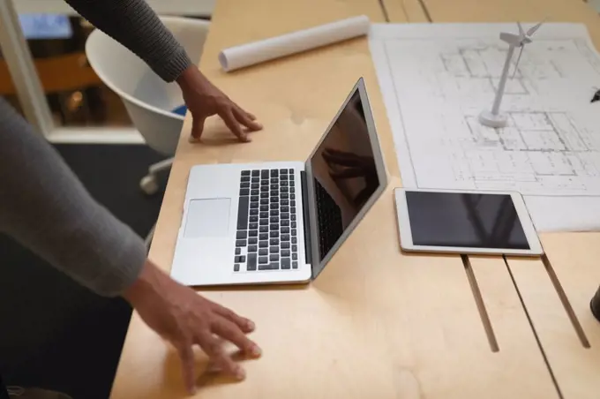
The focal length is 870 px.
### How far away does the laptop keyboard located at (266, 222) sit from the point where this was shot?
~5.2 feet

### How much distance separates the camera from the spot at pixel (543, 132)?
~6.0 feet

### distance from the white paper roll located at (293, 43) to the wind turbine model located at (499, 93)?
~1.7 feet

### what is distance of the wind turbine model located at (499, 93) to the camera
~6.0 feet

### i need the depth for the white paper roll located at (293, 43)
~6.7 feet

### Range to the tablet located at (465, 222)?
~5.2 feet

